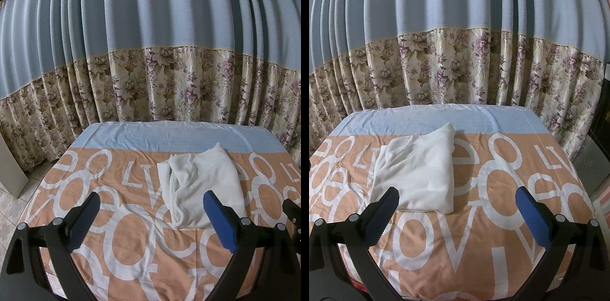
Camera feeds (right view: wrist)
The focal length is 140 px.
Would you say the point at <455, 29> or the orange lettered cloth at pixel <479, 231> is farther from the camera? point at <455, 29>
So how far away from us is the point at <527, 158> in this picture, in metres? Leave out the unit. 0.390
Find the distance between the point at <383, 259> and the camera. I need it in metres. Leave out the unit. 0.184
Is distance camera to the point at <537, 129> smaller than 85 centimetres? yes
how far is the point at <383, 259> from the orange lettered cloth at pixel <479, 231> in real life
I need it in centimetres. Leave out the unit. 19.9
